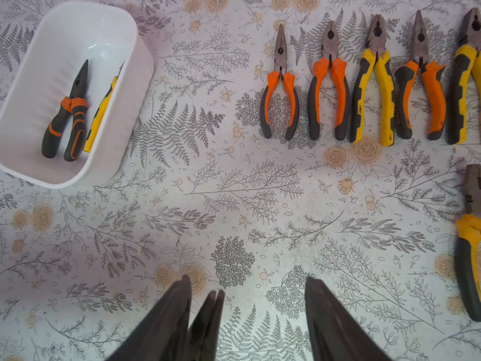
Question: Relative to the gripper's current aim, how far over and up or down is the white storage box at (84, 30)?
a: 253 millimetres to the right / 137 millimetres down
b: 253 millimetres to the left / 137 millimetres up
c: 253 millimetres to the right / 137 millimetres up
d: 253 millimetres to the left / 137 millimetres down
Answer: b: 253 millimetres to the left / 137 millimetres up

Question: Where is the orange-handled pliers at (280, 54) left-right relative to the gripper fingers, and how far?
a: 50 millimetres to the left
b: 50 millimetres to the right
Answer: b: 50 millimetres to the right

Question: how far forward must the claw go to be level with the orange-handled pliers at (280, 54)
a: 280 millimetres
b: 445 millimetres
Answer: a: 280 millimetres

Question: in the cam frame, jaws up or down toward the orange-handled pliers at (280, 54)
a: up
b: down
Answer: a: up

Question: how far in front of the tool tip is the white storage box, along the approach
a: 663 millimetres
b: 316 millimetres
c: 960 millimetres
d: 458 millimetres
Answer: b: 316 millimetres

